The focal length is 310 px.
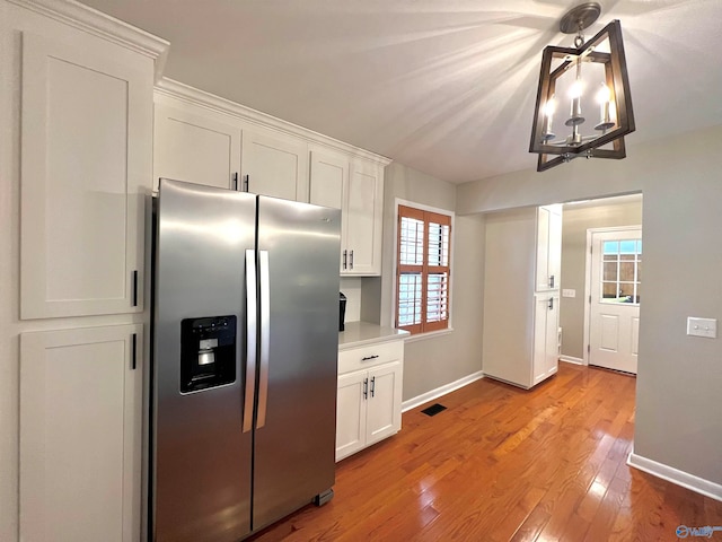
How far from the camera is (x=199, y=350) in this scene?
4.62ft

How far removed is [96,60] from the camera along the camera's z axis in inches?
51.1

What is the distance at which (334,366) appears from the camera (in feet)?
6.15

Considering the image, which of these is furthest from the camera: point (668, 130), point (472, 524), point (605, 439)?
point (605, 439)

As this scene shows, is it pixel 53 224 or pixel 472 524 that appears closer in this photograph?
pixel 53 224

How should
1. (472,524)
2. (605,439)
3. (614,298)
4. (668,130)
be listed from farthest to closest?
1. (614,298)
2. (605,439)
3. (668,130)
4. (472,524)

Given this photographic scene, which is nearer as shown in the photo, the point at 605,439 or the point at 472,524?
the point at 472,524

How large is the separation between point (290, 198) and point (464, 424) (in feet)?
8.24

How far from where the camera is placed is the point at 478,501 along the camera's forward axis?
193 cm

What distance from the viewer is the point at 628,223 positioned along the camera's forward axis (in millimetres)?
4359

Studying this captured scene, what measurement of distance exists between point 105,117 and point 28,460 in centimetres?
137

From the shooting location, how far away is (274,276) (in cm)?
161

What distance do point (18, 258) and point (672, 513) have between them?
352cm

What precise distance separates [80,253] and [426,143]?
2294 millimetres

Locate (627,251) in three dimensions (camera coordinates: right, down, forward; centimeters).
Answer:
(375, -28, 440)

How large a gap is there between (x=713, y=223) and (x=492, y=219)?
6.80 ft

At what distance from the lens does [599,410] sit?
321 centimetres

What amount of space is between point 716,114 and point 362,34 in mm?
2228

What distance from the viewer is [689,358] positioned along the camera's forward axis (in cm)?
211

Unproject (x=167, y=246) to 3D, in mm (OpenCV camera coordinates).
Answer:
(-810, -102, 1312)

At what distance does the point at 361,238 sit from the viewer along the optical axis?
272 cm

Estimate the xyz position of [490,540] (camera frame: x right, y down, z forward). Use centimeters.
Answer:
(68, 143, 166)

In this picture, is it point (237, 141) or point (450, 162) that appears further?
point (450, 162)
